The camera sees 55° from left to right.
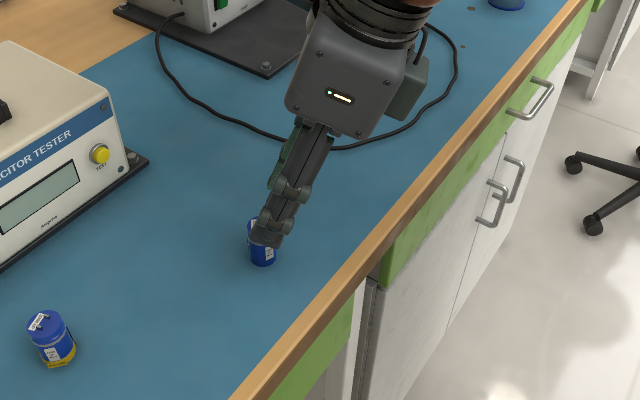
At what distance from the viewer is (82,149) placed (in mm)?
557

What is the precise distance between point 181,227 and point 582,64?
1.964 metres

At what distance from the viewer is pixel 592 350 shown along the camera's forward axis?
147.7 centimetres

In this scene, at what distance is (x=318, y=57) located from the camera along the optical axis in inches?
13.67

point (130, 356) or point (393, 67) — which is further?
point (130, 356)

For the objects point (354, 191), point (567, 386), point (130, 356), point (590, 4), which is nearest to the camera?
point (130, 356)

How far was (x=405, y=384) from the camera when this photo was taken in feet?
3.932

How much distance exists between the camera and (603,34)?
2.093 metres

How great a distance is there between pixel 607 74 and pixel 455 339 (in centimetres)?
140.7

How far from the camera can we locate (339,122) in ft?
1.238

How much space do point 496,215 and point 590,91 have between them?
55.06 inches

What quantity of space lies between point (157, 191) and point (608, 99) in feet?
6.692

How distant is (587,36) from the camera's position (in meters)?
2.128

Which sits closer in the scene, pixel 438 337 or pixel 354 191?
pixel 354 191

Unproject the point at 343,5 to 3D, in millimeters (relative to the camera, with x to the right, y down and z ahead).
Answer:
(13, -110, 346)

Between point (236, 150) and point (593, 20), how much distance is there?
1.838m

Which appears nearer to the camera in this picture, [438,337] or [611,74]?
[438,337]

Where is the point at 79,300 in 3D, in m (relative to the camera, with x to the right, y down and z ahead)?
(-0.206, 0.086, 0.523)

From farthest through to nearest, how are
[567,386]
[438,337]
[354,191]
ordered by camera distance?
[567,386] → [438,337] → [354,191]

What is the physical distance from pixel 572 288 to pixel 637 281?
0.185 m

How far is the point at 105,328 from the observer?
0.504 m

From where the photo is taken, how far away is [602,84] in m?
2.286

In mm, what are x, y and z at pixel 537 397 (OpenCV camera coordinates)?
(495, 449, 1387)
